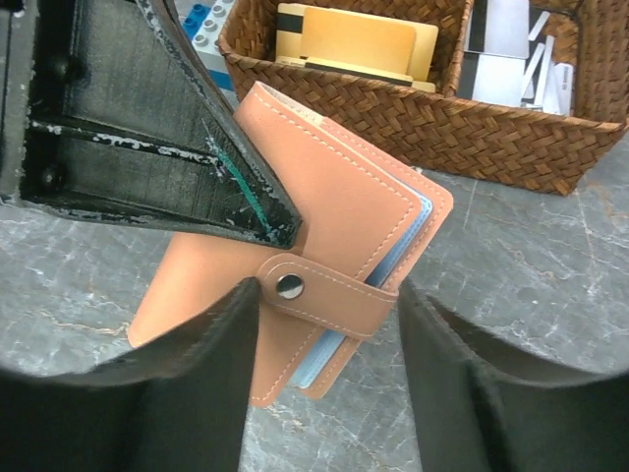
What's the length of the vector from the dark brown woven wicker basket at (514, 147) to the strap at (314, 294)?
19.0 cm
What's the physical length of the strap at (314, 294)?
4.9 cm
When you look at this photo, can you tell me which of the two, the dark brown woven wicker basket at (514, 147) or the strap at (314, 294), is positioned farther away from the camera that took it?
the dark brown woven wicker basket
